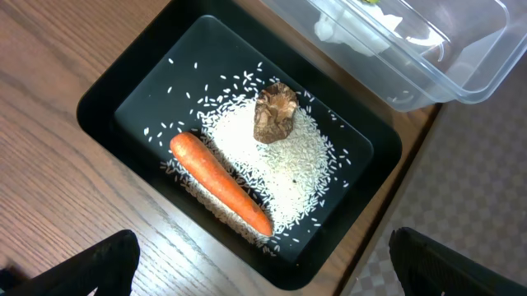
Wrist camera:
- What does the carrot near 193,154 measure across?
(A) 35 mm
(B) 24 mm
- (B) 24 mm
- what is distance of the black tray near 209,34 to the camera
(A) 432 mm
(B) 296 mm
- (B) 296 mm
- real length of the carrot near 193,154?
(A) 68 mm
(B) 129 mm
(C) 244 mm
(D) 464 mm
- (B) 129 mm
